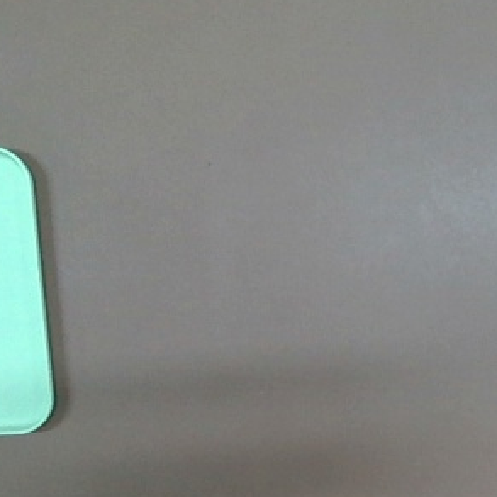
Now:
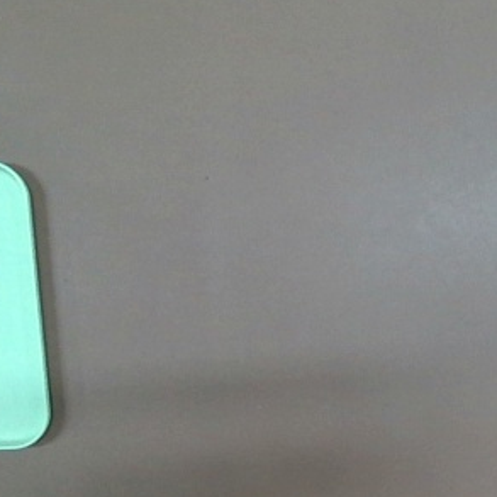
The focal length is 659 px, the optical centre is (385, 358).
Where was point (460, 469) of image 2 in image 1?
[462, 455]
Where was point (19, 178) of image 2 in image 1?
[22, 164]
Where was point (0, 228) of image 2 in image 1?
[3, 213]
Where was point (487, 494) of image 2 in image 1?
[489, 480]
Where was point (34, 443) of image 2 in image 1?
[38, 429]
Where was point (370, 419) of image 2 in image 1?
[372, 405]
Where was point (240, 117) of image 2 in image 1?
[242, 103]
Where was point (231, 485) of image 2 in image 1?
[234, 471]
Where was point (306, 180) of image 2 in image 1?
[308, 166]
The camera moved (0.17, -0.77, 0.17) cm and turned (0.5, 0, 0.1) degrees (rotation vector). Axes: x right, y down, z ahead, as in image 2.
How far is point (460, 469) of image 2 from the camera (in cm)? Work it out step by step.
In image 1: (462, 455)
Lens distortion: small
Without the rotation = (462, 455) rotated by (-0.5, 0, -0.1) degrees = (462, 461)
Disparity in y = 461 - 469 = -8 px, too small to triangulate
Depth ≈ 63.1 cm
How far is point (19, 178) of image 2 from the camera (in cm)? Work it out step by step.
In image 1: (22, 164)
Lens distortion: too large to triangulate
Depth ≈ 59.3 cm
